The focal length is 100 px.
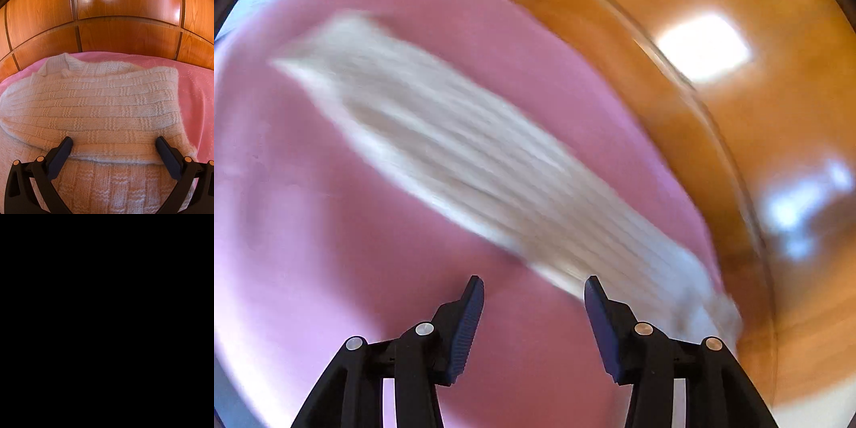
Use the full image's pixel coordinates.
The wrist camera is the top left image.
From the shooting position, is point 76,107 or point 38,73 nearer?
point 76,107

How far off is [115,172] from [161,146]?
5.3 centimetres

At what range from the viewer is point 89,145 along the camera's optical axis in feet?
0.336

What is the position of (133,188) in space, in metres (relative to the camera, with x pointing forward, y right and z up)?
(0.073, 0.026, -0.081)

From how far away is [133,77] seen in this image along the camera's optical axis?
0.149 metres

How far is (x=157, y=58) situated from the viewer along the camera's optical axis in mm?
265

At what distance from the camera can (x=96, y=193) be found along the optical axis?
7.3 centimetres

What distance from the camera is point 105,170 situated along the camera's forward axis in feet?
0.290

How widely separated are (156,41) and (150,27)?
60mm

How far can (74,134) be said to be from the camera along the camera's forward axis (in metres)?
0.112

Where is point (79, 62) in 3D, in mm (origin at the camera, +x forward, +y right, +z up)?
(193, -58, 94)

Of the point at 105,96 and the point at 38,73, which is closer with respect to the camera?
the point at 105,96

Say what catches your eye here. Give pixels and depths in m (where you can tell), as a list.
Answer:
- pink bedspread (212,107)
- cream knitted sweater (97,105): 0.131 m

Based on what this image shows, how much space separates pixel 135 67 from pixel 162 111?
0.094 meters

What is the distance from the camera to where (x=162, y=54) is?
312 millimetres

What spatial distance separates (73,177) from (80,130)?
0.184 ft

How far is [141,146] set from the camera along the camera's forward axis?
0.097 m

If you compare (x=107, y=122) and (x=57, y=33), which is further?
(x=57, y=33)
